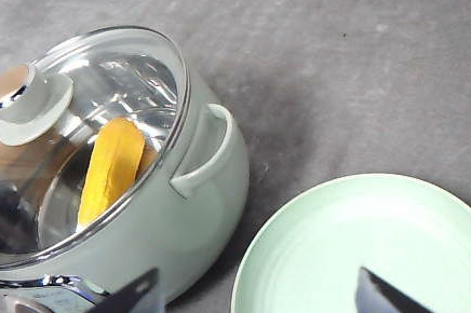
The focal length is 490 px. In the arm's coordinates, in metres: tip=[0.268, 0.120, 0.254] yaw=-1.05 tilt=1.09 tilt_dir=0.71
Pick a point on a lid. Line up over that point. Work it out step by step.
Lid: at (12, 179)
Going straight down, the gripper lands: below the picture
Offset right in the picture: about -0.306 m
Offset up in the picture: about 0.236 m
Picture right, in the arm's axes = (cos(yaw), sin(yaw)) = (cos(-1.05), sin(-1.05)) = (0.498, -0.867)
Picture up, in the arm's axes = (-sin(yaw), cos(yaw)) = (0.867, 0.498)
Move = offset right * picture right + offset up * picture up = -0.306 * (0.498, -0.867) + 0.236 * (0.867, 0.498) = (0.052, 0.383) m
Goal = tip + move = (0.268, 0.120) + (0.052, 0.383) = (0.320, 0.503) m
Length of the move = sqrt(0.052^2 + 0.383^2) = 0.387 m
Lined up before the move (within 0.02 m)? 0.387 >= 0.02, so no
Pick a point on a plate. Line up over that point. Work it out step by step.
Plate: at (399, 226)
Going straight down, the gripper lands: below the picture
Offset right in the picture: about 0.039 m
Offset up in the picture: about 0.155 m
Picture right, in the arm's axes = (cos(yaw), sin(yaw)) = (cos(-1.05), sin(-1.05)) = (0.498, -0.867)
Picture up, in the arm's axes = (-sin(yaw), cos(yaw)) = (0.867, 0.498)
Move = offset right * picture right + offset up * picture up = 0.039 * (0.498, -0.867) + 0.155 * (0.867, 0.498) = (0.154, 0.043) m
Goal = tip + move = (0.268, 0.120) + (0.154, 0.043) = (0.422, 0.163) m
Length of the move = sqrt(0.154^2 + 0.043^2) = 0.160 m
Lined up before the move (within 0.02 m)? 0.160 >= 0.02, so no
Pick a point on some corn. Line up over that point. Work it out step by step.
Corn: at (118, 149)
Going straight down, the gripper lands: below the picture
Offset right in the picture: about -0.192 m
Offset up in the picture: about 0.243 m
Picture right, in the arm's axes = (cos(yaw), sin(yaw)) = (cos(-1.05), sin(-1.05)) = (0.498, -0.867)
Picture up, in the arm's axes = (-sin(yaw), cos(yaw)) = (0.867, 0.498)
Move = offset right * picture right + offset up * picture up = -0.192 * (0.498, -0.867) + 0.243 * (0.867, 0.498) = (0.115, 0.287) m
Goal = tip + move = (0.268, 0.120) + (0.115, 0.287) = (0.383, 0.407) m
Length of the move = sqrt(0.115^2 + 0.287^2) = 0.309 m
Lined up before the move (within 0.02 m)? 0.309 >= 0.02, so no
